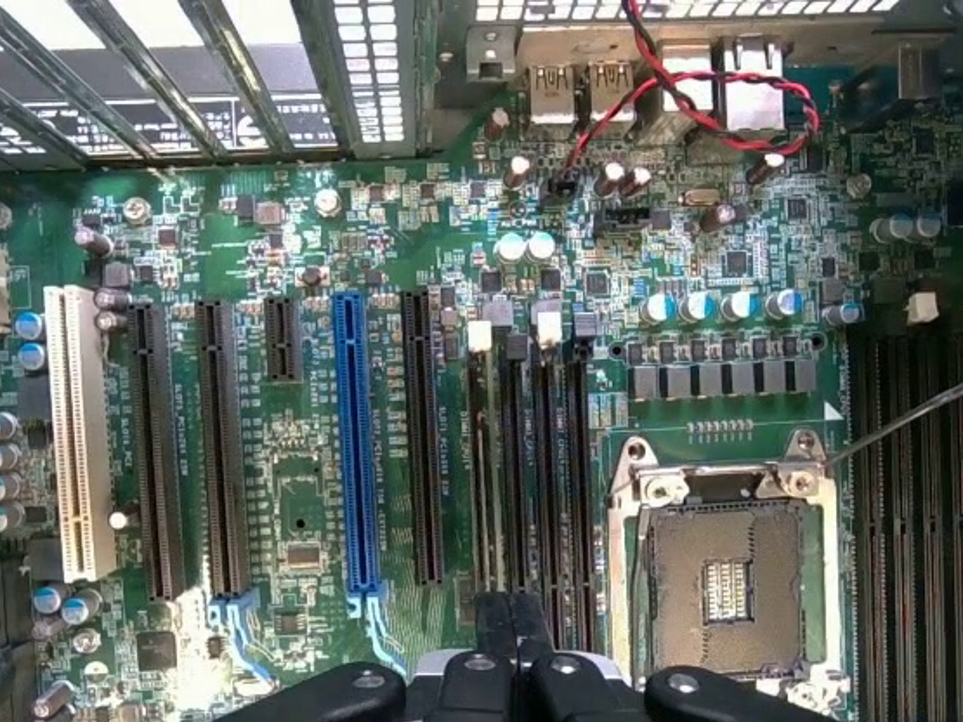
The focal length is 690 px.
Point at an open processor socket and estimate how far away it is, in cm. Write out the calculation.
Location: (729, 582)
Endpoints: (610, 578), (839, 569)
Apparent span = √((839 - 610)² + (578 - 569)²) = 229 px
Real span ≈ 7.7 cm
Distance = focal length · real span / apparent span = 690 · 7.7 / 229 = 23.2 cm
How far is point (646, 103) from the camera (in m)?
0.20
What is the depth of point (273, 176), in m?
0.21
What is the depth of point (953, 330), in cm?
21.3
